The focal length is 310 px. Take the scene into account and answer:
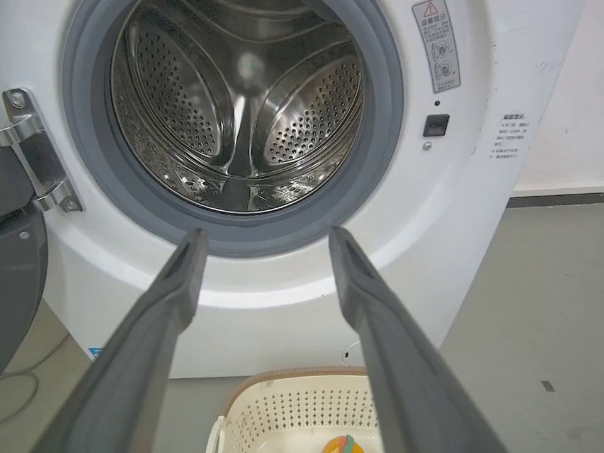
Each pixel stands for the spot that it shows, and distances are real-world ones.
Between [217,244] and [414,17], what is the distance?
32.2cm

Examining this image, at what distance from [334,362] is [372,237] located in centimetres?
27.2

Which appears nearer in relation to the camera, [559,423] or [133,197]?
[133,197]

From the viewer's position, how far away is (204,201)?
1.550 feet

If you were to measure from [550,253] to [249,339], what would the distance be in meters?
0.857

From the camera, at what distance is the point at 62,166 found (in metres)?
0.309

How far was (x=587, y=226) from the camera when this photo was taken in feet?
3.158

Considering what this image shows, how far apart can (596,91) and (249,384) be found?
3.648 feet

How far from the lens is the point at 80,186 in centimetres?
33.2

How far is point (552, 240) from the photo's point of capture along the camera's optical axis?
3.002ft

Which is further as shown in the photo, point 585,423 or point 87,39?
point 585,423

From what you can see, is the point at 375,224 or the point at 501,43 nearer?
the point at 501,43

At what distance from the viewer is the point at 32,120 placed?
273 millimetres

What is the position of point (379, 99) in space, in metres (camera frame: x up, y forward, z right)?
(0.124, 0.302, 0.074)

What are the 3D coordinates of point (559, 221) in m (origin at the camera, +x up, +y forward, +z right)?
(0.015, 0.982, 0.782)

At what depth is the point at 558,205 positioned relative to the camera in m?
1.044

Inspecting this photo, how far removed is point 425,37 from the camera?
274 mm

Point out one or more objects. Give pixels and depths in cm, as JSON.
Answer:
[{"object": "basket", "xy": [302, 402], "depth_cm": 49.1}]
